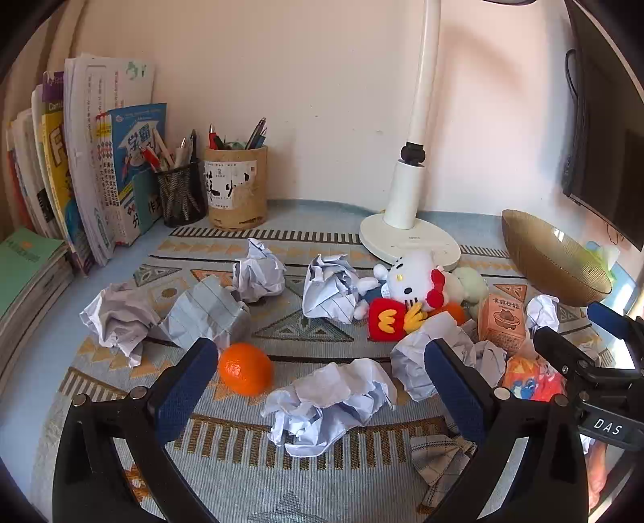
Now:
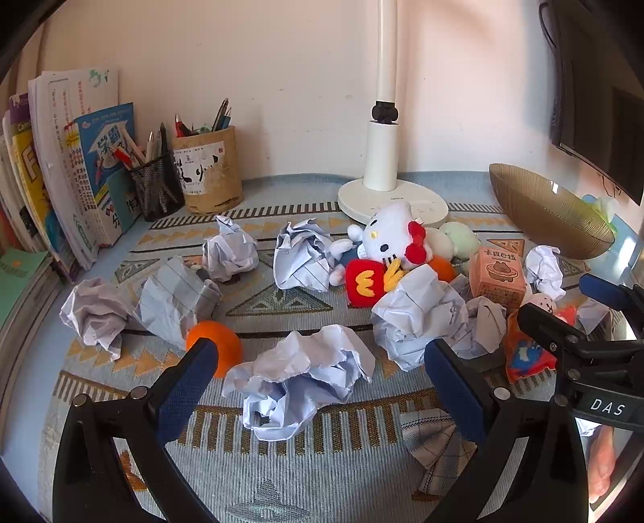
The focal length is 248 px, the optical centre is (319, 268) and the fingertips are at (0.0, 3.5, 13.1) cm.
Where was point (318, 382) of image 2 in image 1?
[347, 407]
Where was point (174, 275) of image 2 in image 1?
[211, 294]
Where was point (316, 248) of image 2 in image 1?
[343, 283]
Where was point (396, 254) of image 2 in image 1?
[417, 297]
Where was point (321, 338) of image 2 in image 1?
[353, 369]
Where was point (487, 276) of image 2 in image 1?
[493, 322]
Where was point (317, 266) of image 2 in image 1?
[345, 301]
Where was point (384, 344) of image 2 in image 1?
[401, 377]
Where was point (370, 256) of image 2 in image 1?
[394, 296]
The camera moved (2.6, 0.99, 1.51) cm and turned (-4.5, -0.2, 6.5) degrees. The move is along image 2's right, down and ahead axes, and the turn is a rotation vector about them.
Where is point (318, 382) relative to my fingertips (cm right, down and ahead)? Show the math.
Match in image 1: (347, 407)
Lens distortion: too large to triangulate
Depth by eye ≈ 11.9 cm
Right of the camera ≈ 0.0 cm
Down from the camera ≈ 5.9 cm
From the fingertips = (right, down, depth) − fingertips = (0.0, 5.9, 11.9) − (0.0, 3.5, 13.1) = (0.0, 2.4, -1.2) cm
Is that point where the fingertips would close? no
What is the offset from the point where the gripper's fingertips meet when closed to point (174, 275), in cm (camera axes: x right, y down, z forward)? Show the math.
Match in image 1: (211, 294)
Lens distortion: too large to triangulate
Depth by eye ≈ 15.2 cm
Right of the camera ≈ -10.1 cm
Down from the camera ≈ 0.5 cm
From the fingertips = (right, down, depth) − fingertips = (-10.1, 0.5, 15.2) − (0.0, 3.5, 13.1) = (-10.1, -3.0, 2.1) cm
Is that point where the fingertips would close? no
